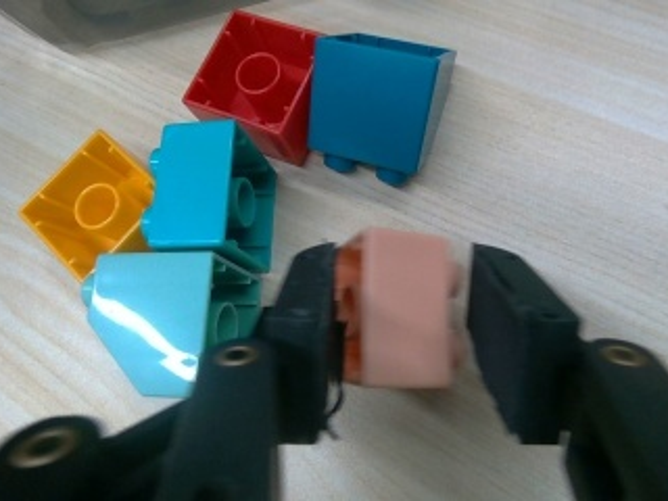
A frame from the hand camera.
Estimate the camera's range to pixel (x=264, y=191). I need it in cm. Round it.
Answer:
14 centimetres
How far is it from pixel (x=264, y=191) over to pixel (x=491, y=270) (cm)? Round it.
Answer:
7 centimetres
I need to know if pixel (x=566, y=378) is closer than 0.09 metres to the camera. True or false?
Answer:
true
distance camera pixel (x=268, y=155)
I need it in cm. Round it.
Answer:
14 centimetres
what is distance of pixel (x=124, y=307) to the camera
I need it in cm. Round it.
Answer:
10 centimetres
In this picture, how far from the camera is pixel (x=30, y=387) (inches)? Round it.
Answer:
6 inches
